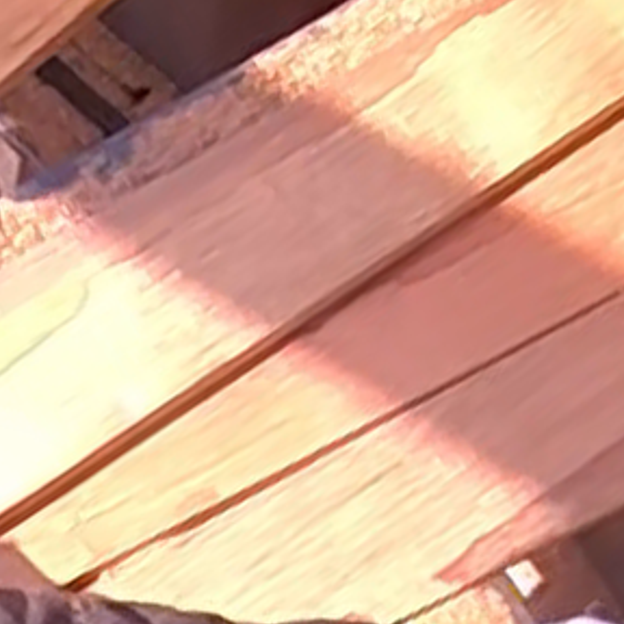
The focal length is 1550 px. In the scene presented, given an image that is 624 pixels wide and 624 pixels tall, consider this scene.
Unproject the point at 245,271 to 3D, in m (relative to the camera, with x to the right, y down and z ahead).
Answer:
(-0.022, -0.013, 0.513)

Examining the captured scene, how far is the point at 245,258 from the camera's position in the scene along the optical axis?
515 millimetres

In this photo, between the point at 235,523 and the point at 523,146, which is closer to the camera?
the point at 235,523

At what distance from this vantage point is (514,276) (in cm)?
53.0

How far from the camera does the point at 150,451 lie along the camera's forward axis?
500 millimetres

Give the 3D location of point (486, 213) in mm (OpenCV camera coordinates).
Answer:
(60, -34, 537)

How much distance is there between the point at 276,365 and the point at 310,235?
0.148 feet

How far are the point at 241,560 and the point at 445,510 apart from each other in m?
0.065

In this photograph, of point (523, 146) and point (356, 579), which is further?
point (523, 146)

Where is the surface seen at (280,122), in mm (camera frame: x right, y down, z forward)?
(-11, -67, 543)

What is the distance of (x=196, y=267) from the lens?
1.684ft

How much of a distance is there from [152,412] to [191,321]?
0.032m

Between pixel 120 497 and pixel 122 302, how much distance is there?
6.3cm

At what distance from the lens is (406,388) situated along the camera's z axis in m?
0.513

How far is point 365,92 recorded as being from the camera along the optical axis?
0.548 m

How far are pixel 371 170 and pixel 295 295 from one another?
53 mm

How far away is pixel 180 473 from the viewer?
1.630ft

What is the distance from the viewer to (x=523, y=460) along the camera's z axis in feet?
1.653

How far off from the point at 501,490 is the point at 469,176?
0.109 meters

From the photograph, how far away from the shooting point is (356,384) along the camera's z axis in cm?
51.1
